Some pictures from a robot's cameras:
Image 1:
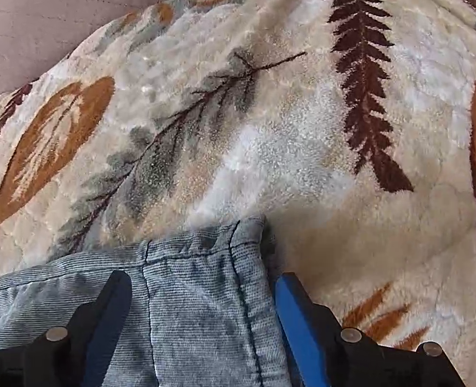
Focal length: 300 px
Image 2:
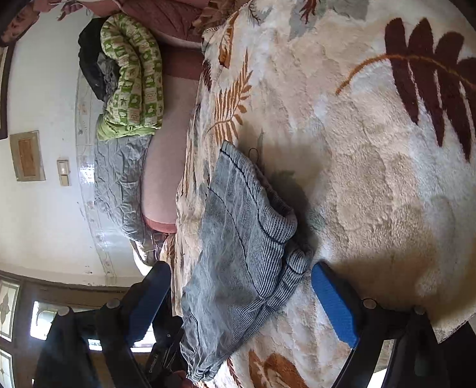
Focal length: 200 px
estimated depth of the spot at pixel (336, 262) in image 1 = 13.4 cm
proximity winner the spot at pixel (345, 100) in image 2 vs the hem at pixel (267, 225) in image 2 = the spot at pixel (345, 100) in image 2
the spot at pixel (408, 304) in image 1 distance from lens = 11.8 cm
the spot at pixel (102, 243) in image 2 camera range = 115.5 cm
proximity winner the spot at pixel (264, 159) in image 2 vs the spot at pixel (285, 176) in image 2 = the spot at pixel (285, 176) in image 2
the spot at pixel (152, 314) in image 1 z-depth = 13.5 cm
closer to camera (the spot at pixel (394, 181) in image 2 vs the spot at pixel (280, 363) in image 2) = the spot at pixel (394, 181) in image 2
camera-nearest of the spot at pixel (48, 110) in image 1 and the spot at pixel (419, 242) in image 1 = the spot at pixel (419, 242) in image 1
